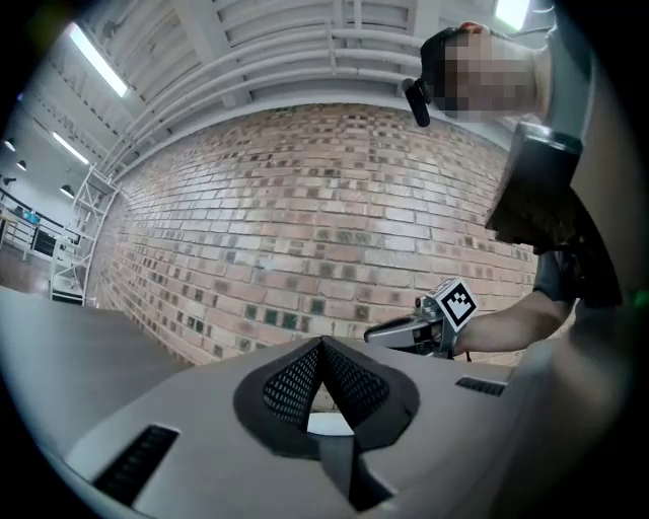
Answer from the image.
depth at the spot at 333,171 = 61.8 cm
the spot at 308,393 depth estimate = 7.8 cm
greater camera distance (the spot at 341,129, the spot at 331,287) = The spot at 341,129
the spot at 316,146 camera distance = 68.0 cm
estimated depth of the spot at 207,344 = 45.4 cm
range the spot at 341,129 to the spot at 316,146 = 21.4 cm
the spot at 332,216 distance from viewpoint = 55.3 cm
